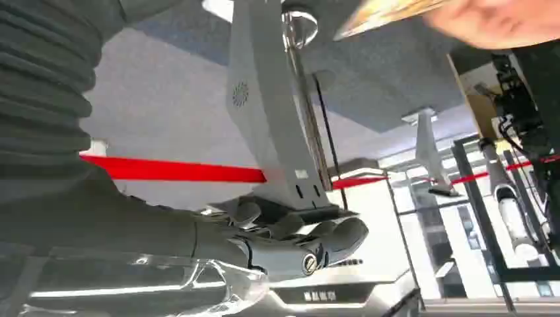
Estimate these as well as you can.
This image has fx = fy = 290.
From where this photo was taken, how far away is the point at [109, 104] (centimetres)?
It's roughly 188.9 cm from the lens.
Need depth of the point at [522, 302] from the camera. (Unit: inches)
It's about 184.6 in away.
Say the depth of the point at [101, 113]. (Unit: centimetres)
The camera is 197.7 cm from the point at [101, 113].
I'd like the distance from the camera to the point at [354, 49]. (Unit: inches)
72.1 in, roughly.
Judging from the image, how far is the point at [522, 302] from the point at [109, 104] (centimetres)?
Straight line: 645.2 cm.
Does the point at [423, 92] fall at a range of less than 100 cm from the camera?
No.
